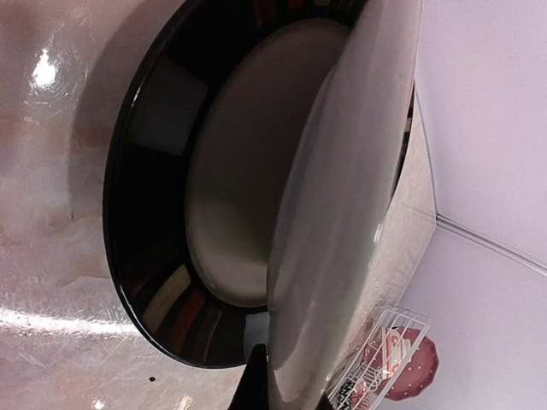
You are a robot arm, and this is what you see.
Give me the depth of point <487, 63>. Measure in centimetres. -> 23.0
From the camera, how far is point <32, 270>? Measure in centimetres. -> 8.8
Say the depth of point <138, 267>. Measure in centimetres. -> 8.2
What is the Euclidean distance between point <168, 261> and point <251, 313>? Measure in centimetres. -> 7.1
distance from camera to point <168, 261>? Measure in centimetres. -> 9.5
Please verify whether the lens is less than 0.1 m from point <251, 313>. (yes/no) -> No.
